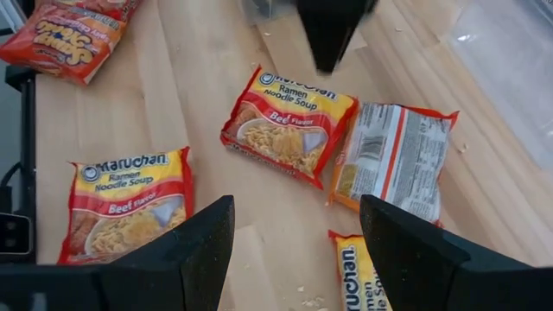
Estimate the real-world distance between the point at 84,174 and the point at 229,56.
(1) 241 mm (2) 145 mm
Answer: 1
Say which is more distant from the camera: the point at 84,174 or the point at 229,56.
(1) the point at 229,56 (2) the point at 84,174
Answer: 1
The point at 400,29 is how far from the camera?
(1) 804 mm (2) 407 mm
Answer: 2
